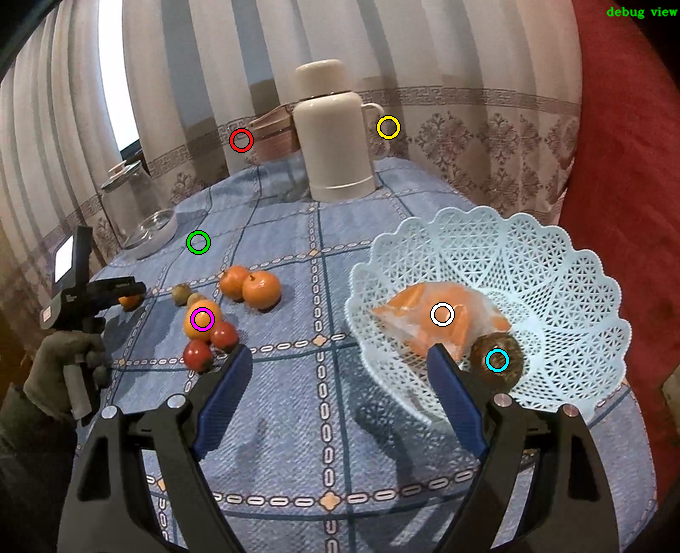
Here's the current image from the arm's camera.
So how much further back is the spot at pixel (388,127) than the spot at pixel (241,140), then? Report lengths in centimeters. 9.1 centimeters.
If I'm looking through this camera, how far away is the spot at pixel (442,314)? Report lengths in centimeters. 14.6 centimeters.
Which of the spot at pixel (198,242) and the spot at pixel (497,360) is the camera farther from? The spot at pixel (198,242).
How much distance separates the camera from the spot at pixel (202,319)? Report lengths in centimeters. 22.4 centimeters.
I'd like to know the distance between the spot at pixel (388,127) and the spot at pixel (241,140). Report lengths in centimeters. 37.2 centimeters.
